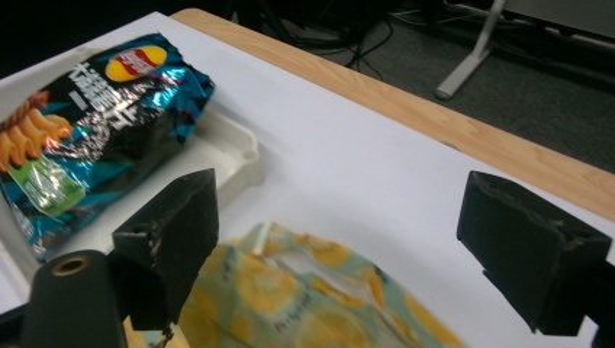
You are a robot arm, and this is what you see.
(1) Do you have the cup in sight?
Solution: no
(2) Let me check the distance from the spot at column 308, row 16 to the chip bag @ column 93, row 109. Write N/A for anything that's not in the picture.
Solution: 57.7 inches
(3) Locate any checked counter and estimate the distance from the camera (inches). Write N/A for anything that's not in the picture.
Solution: N/A
